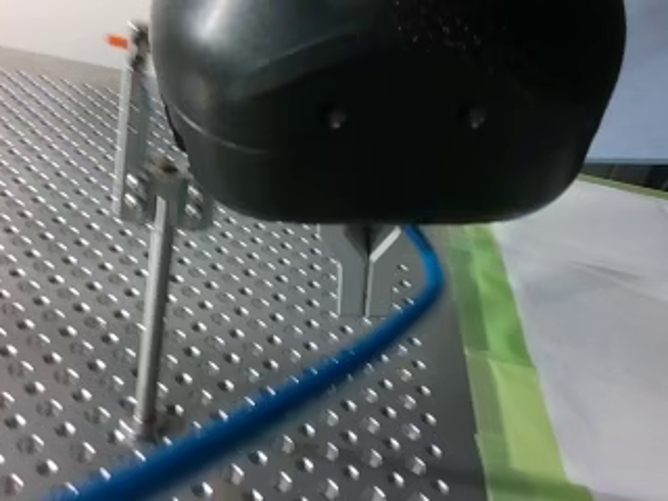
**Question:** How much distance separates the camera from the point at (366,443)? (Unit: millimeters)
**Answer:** 286 mm.

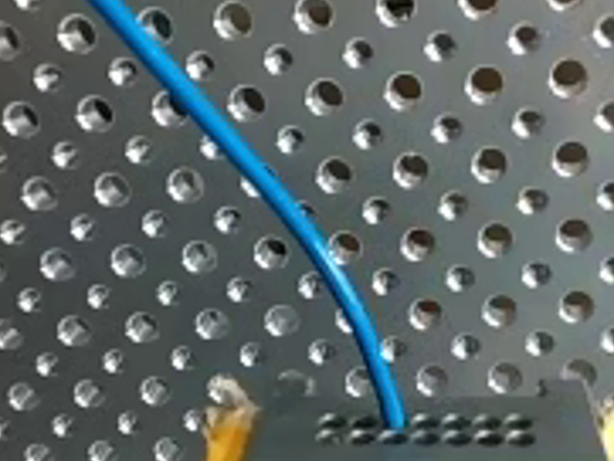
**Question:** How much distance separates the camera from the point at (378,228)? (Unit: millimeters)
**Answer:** 267 mm.

